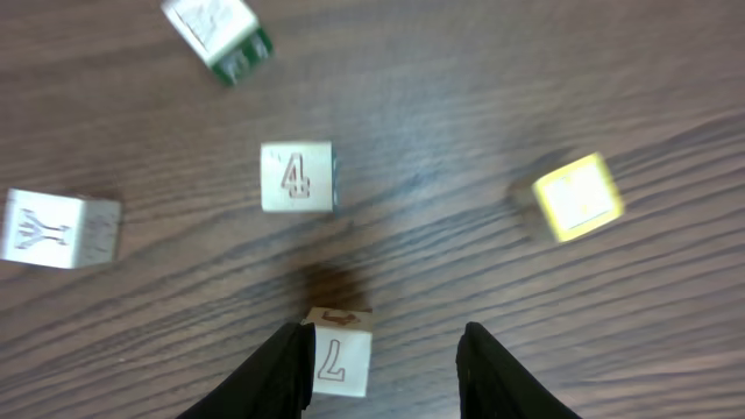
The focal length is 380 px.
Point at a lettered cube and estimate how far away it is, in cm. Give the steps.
Pixel: (298, 162)
Opposite edges: (261, 176), (335, 176)
Span in the image = 335 - 261 = 74 px
Actual span ~ 3.2 cm
Depth = focal length * actual span / span in the image = 380 * 3.2 / 74 = 16.4 cm
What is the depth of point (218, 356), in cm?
19.0
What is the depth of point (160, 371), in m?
0.189
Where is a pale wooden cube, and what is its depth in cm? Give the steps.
Pixel: (61, 227)
Opposite edges: (56, 267), (65, 196)
Span in the image = sqrt((65 - 56)**2 + (267 - 196)**2) = 72 px
Actual span ~ 3.1 cm
Depth = focal length * actual span / span in the image = 380 * 3.1 / 72 = 16.4 cm
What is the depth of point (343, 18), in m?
0.195
